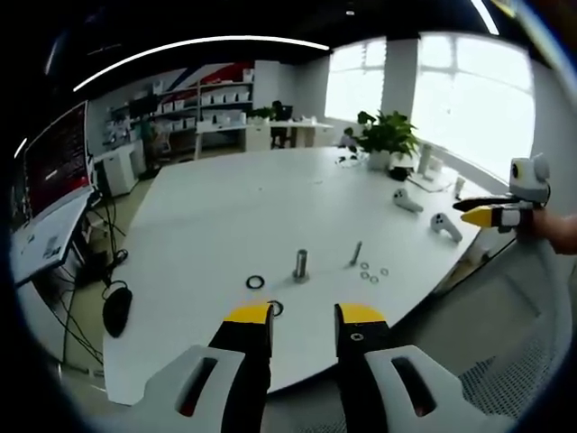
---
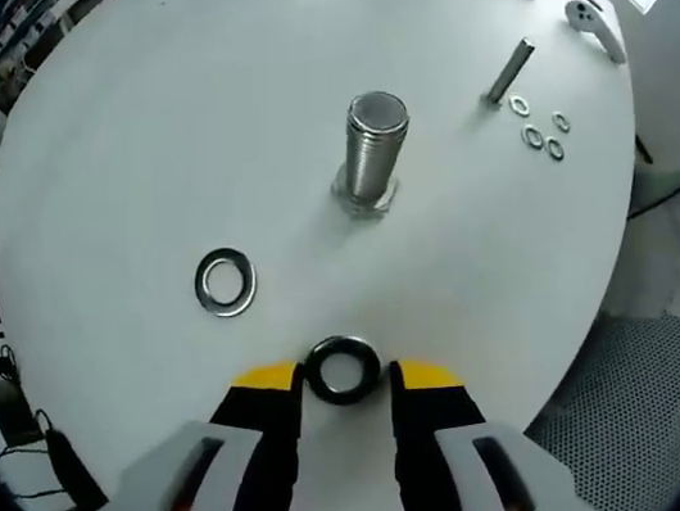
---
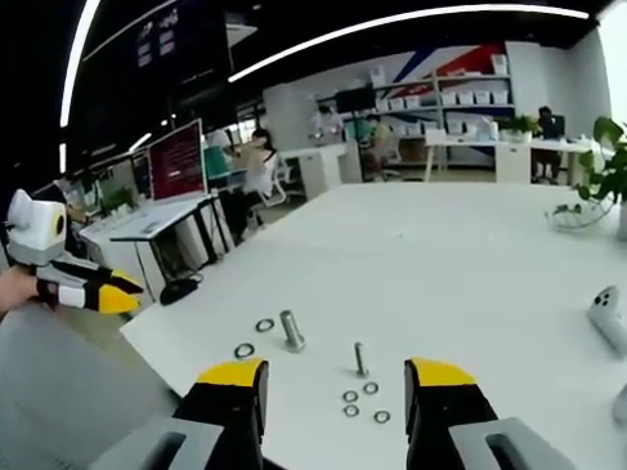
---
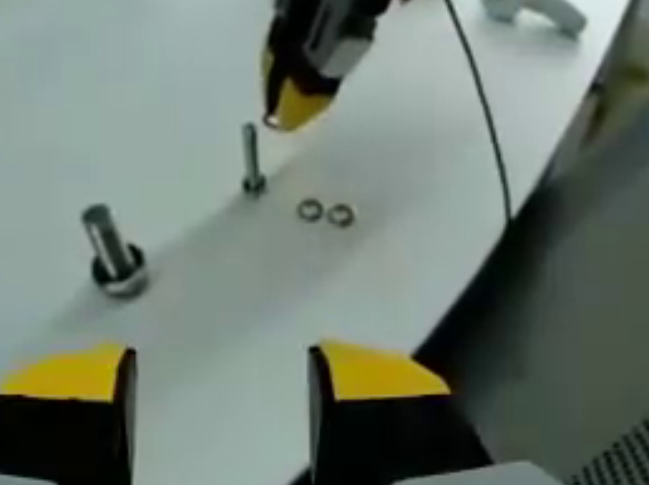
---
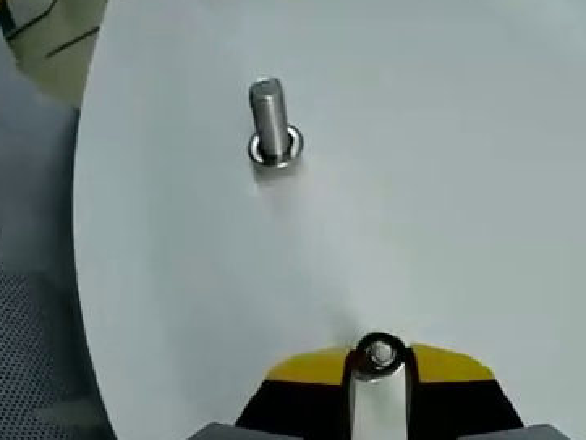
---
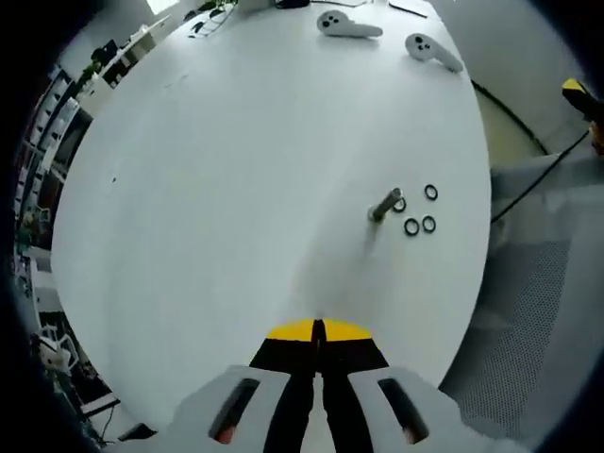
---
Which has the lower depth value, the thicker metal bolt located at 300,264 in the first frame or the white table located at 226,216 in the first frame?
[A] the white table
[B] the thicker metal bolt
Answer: B
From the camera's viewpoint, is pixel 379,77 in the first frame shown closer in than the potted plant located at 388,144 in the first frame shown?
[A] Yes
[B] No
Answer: B
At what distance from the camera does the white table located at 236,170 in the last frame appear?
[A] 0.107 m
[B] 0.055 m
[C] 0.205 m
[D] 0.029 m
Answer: C
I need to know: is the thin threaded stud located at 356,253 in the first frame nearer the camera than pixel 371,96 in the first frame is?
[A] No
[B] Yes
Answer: B
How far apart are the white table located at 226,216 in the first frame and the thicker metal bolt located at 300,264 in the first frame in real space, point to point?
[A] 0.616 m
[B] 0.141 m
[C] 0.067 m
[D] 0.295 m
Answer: D
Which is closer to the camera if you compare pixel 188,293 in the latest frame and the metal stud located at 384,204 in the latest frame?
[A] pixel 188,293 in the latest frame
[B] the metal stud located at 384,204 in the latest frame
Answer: B
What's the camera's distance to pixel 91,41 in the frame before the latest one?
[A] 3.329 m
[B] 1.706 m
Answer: B
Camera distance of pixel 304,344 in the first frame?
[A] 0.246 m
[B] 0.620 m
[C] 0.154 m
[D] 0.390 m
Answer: A
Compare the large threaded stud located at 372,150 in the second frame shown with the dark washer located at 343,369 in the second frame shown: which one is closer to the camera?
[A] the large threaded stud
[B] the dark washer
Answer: A
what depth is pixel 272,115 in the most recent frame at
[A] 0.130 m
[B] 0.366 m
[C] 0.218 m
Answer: C
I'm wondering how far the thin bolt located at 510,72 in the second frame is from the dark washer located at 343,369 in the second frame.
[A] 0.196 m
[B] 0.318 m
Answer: A
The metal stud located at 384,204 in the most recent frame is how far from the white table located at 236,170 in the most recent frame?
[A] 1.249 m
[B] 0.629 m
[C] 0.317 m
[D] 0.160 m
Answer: D
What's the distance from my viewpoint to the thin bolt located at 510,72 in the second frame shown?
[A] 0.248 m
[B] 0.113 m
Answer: B
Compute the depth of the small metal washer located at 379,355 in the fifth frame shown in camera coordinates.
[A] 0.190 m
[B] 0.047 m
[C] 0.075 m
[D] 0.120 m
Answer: D
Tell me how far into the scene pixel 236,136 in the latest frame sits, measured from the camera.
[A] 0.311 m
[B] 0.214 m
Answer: B
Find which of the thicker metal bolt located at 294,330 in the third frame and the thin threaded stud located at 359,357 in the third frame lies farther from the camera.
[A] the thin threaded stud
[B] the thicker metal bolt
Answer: B
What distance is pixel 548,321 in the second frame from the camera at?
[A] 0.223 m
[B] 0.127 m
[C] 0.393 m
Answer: B
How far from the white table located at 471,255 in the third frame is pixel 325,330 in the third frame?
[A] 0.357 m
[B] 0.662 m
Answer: A
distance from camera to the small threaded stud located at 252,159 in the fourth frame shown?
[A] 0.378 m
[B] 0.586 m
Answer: A
